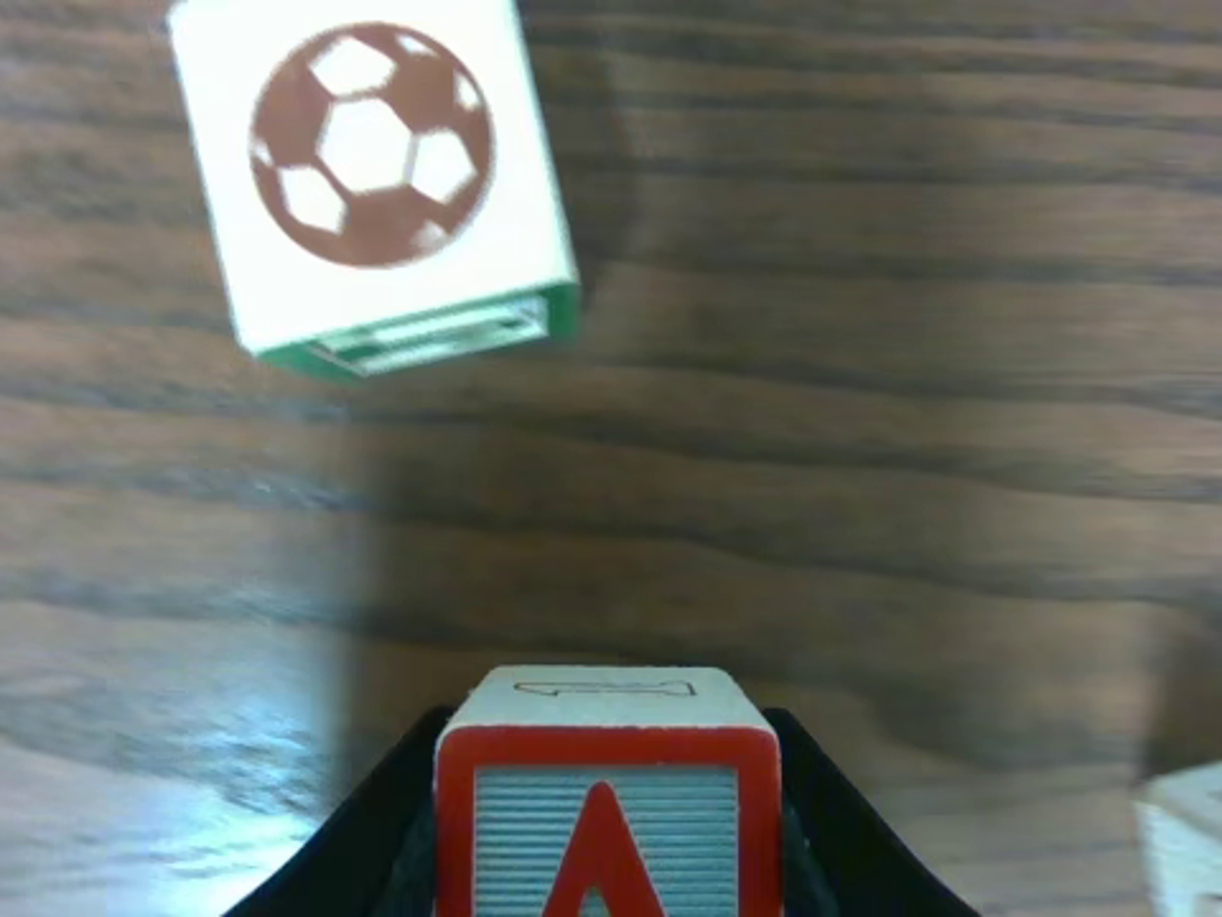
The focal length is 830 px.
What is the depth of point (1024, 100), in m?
0.105
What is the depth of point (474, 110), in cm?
7.1
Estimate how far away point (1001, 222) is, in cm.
10.5
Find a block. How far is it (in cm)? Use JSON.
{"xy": [609, 767], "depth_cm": 7.1}
